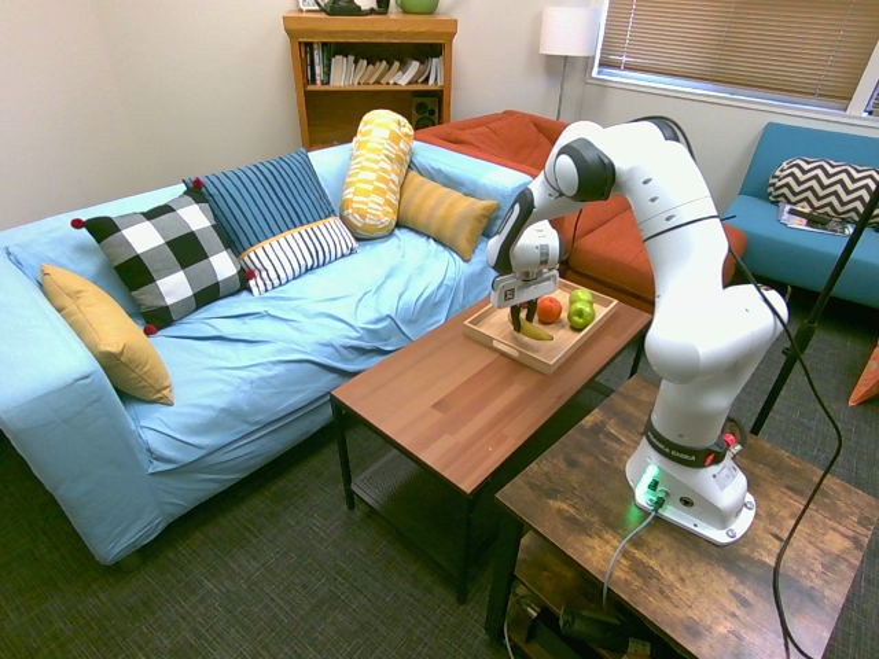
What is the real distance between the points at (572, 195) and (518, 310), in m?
0.455
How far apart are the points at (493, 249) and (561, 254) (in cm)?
15.7
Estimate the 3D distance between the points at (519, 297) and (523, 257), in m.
0.200
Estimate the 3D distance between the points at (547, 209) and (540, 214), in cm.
1.9
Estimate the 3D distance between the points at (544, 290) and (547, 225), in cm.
22.4
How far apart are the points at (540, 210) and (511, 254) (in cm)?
14.6
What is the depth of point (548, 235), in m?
1.255
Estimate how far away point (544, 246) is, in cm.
124.4
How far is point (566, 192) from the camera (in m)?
1.045
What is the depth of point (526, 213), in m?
1.112
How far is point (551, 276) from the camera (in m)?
1.443
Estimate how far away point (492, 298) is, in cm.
140.7
